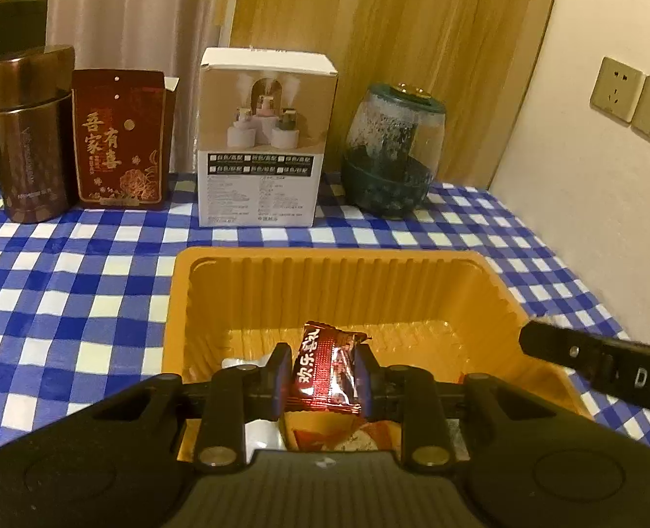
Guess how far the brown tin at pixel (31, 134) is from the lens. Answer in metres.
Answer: It's roughly 0.272 metres from the lens.
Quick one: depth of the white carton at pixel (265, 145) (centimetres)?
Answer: Estimated at 35.1 centimetres.
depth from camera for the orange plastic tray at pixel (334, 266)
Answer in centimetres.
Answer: 28.8 centimetres or so.
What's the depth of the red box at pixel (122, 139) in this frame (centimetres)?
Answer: The camera is 33.0 centimetres from the red box at pixel (122, 139).
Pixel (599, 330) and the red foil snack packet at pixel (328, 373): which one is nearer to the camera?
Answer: The red foil snack packet at pixel (328, 373) is nearer the lens.
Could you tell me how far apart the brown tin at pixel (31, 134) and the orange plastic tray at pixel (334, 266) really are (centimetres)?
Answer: Just about 34.5 centimetres.
